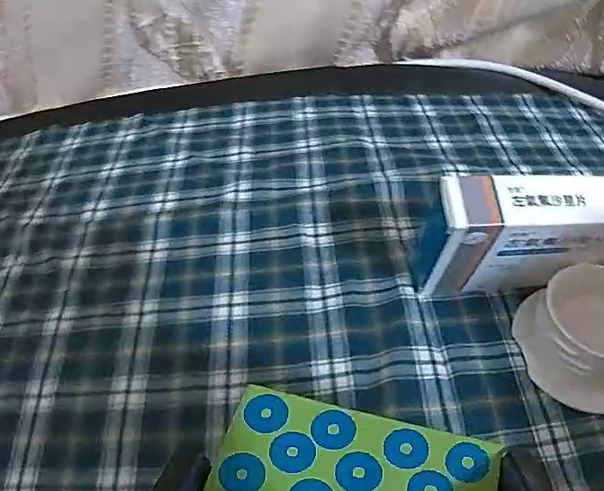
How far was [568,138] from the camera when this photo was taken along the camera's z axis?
0.324m

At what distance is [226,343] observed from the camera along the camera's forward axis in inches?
8.34

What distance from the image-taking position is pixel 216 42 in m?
0.378

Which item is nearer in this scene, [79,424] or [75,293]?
[79,424]

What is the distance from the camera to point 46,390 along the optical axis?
19.8cm

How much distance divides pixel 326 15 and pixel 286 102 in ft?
0.223

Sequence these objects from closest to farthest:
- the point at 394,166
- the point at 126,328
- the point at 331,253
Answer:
1. the point at 126,328
2. the point at 331,253
3. the point at 394,166

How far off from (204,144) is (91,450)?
19.8cm

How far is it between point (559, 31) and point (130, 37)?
1.002 ft

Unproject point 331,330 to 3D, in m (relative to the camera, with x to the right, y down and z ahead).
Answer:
(0.011, 0.033, 0.214)

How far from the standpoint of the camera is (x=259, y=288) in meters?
0.234

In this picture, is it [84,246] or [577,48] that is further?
[577,48]

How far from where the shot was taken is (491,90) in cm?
37.0

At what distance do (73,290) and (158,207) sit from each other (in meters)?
0.065

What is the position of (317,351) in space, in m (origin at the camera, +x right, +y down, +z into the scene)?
(0.006, 0.040, 0.207)

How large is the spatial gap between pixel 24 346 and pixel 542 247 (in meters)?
0.213

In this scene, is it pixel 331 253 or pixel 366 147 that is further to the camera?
pixel 366 147

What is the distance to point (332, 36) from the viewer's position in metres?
0.370

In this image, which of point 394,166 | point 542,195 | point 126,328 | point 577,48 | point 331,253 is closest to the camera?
point 542,195

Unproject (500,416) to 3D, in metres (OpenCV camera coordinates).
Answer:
(0.069, 0.060, 0.179)

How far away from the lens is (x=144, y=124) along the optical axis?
0.352 m

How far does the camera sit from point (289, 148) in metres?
0.315

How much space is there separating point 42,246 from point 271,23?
215mm
